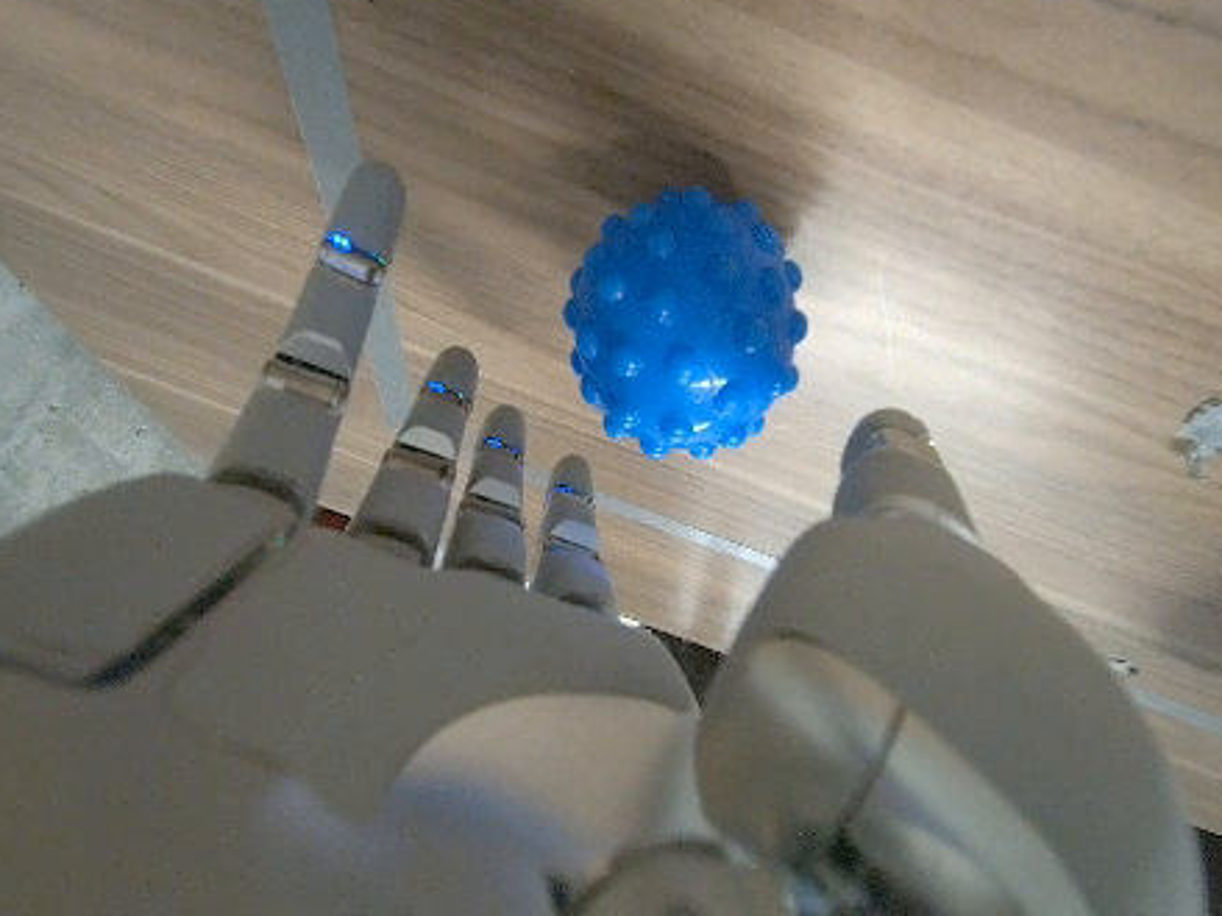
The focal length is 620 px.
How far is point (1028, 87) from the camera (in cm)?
11.8
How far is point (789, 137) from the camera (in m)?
0.140
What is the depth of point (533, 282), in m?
0.210
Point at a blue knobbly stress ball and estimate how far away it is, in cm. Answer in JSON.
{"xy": [688, 327], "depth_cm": 12.8}
